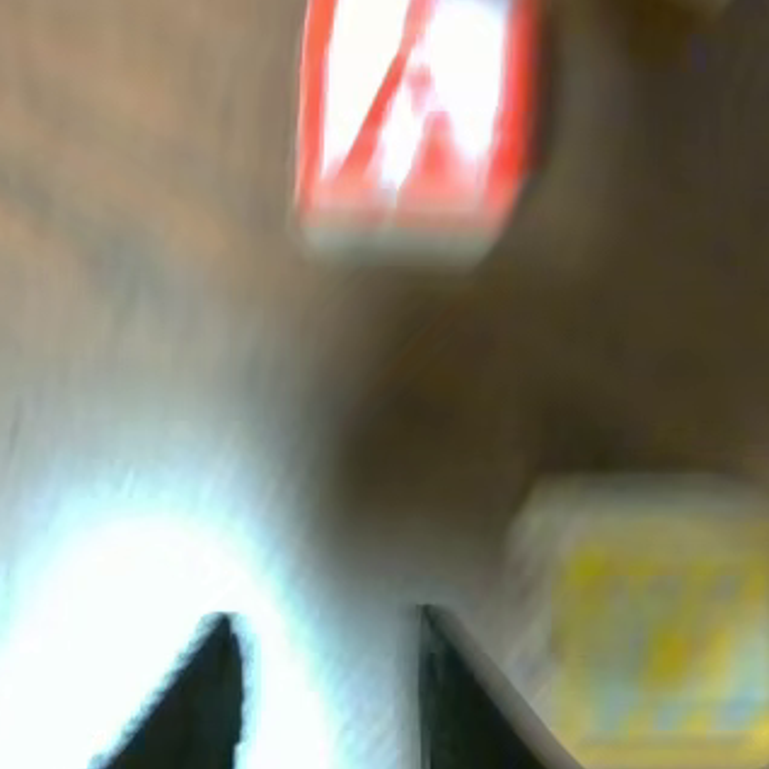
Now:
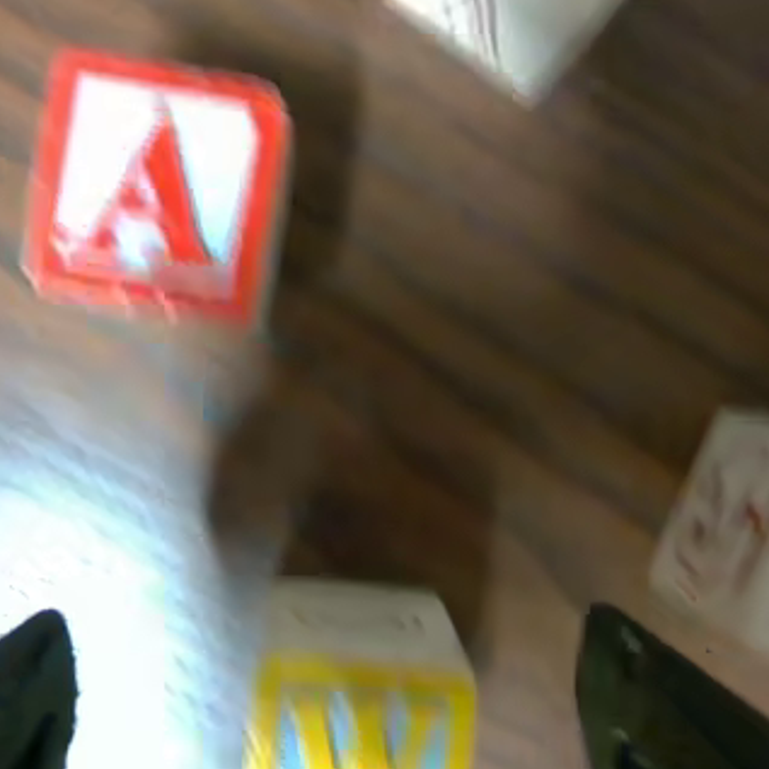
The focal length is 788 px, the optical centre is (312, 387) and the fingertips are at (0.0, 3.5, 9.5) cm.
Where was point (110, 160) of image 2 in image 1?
[373, 61]
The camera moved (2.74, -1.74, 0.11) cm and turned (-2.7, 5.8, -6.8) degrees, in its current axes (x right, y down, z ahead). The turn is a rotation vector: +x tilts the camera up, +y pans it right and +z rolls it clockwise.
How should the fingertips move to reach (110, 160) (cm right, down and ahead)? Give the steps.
In image 1: (373, 61)
Lens distortion: small
Without the rotation = (373, 61) rotated by (2.7, -5.8, 6.8) degrees = (335, 24)
Parallax in x = 335 - 110 = 225 px
Pixels from centre = 335 - 312 = 23 px
Depth = (focal length * move right - pixels from centre * move ahead) / parallax = (788 * 2.74 - 23 * 0.11) / 225 = (2159.12 - 2.53) / 225 = 2156.59 / 225 = 9.6 cm
Right of the camera = (x - centre x) * depth / focal length = (110 - 312) * 9.6 / 788 = -2.5 cm
Down from the camera = (y - centre y) * depth / focal length = (160 - 387) * 9.6 / 788 = -2.8 cm
Offset = (right, down, depth) - fingertips = (-2.5, -2.8, 9.6) - (0.0, 3.5, 9.5) = (-2.5, -6.3, 0.1) cm
Is that point where the fingertips would close? no
